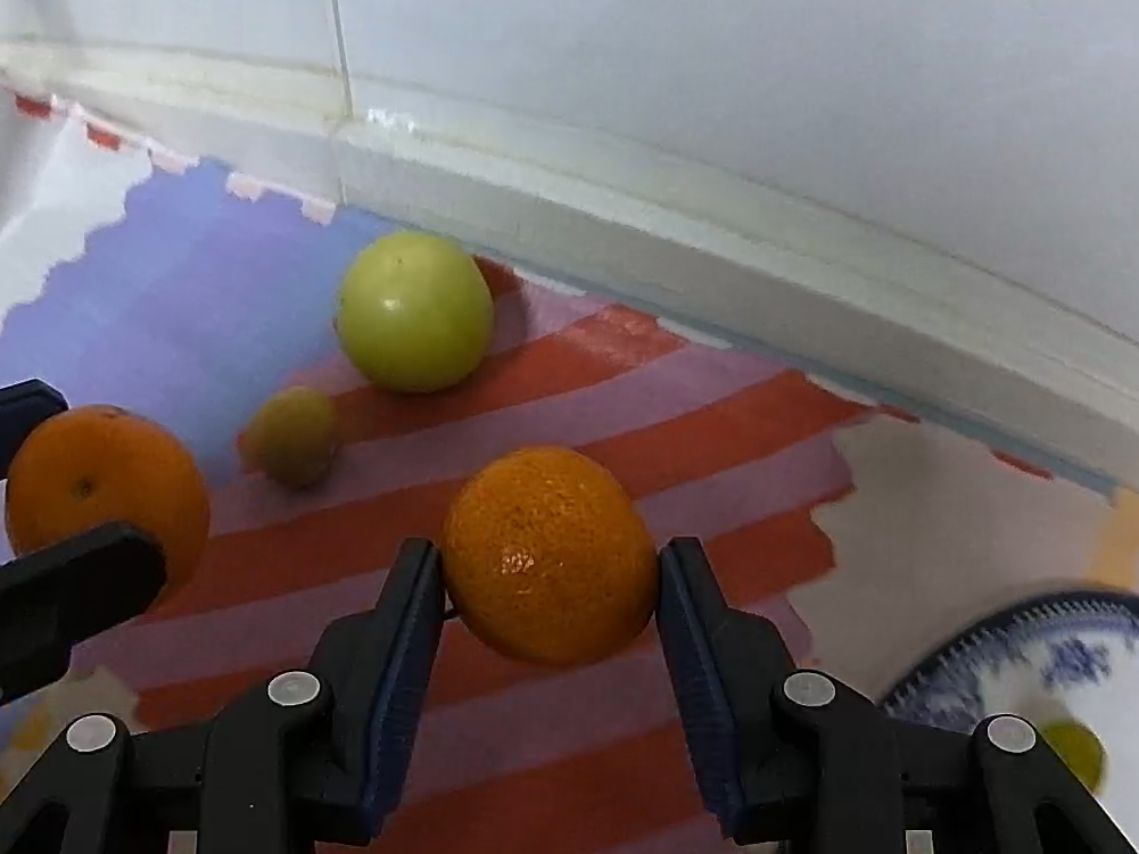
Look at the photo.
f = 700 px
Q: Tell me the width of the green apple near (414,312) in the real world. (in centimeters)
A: 5 cm
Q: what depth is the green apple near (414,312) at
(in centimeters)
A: 19 cm
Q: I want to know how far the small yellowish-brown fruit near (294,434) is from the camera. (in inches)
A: 7 in
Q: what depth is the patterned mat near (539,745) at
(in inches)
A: 6 in
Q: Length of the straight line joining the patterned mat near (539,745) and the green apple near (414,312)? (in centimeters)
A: 12 cm
